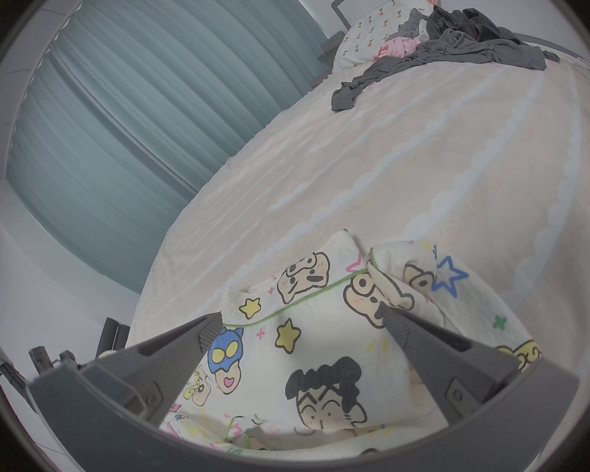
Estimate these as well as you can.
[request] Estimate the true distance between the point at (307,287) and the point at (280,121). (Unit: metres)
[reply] 0.834
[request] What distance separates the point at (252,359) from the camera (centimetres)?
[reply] 11.3
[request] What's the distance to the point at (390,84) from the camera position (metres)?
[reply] 0.271
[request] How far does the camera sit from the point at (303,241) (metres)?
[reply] 0.172
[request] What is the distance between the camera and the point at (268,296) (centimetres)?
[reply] 15.5
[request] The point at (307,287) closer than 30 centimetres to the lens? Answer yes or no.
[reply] Yes
